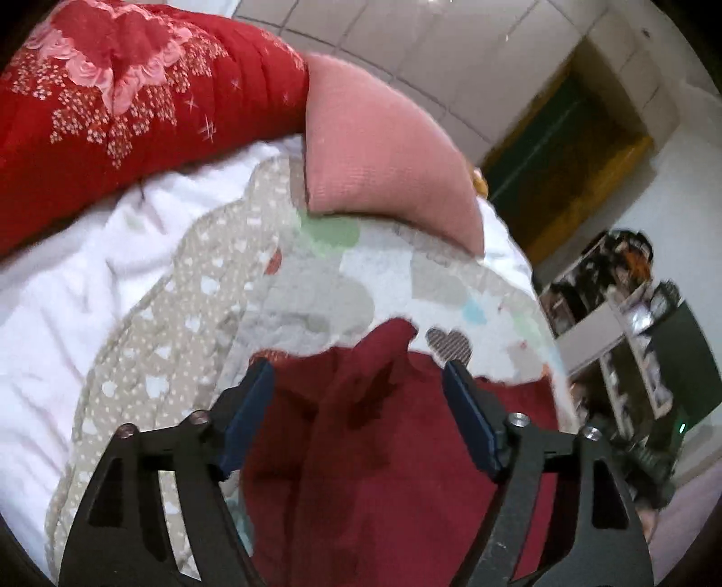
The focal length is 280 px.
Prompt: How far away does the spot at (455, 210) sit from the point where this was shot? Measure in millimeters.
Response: That's 446 mm.

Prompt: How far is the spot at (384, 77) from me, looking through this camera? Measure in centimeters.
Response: That's 142.0 cm.

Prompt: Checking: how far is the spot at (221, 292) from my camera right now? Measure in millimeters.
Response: It's 217 mm away.

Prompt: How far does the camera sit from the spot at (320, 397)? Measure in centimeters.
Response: 18.8 cm or so.

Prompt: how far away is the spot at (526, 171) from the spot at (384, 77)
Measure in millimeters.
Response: I get 2047 mm.

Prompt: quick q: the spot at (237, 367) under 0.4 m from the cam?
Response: Yes.

